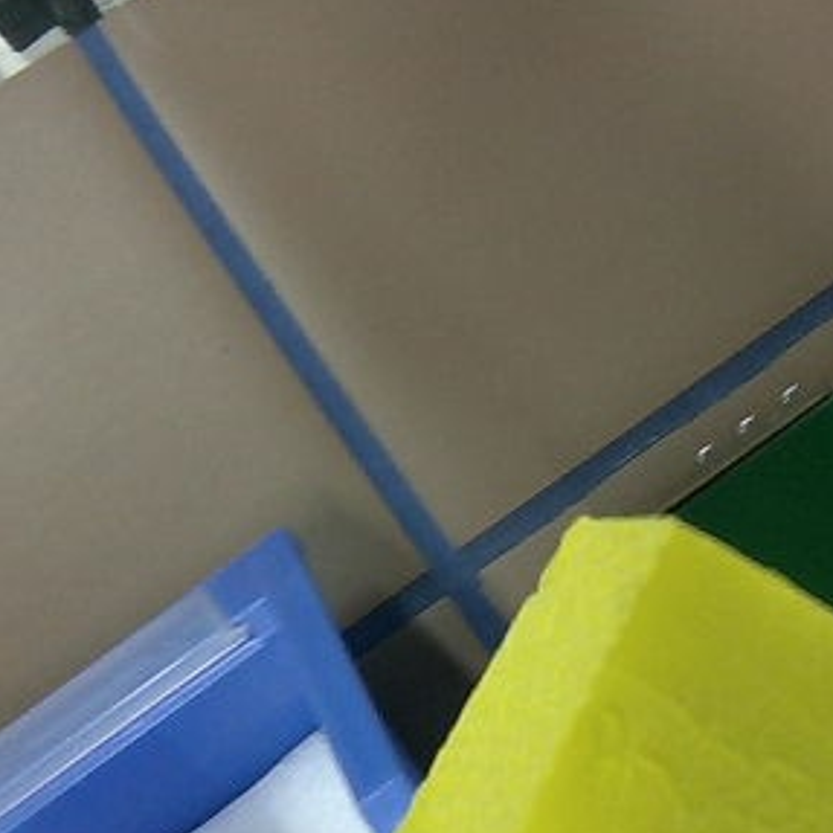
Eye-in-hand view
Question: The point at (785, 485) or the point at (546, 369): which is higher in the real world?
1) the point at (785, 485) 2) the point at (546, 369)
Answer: 1

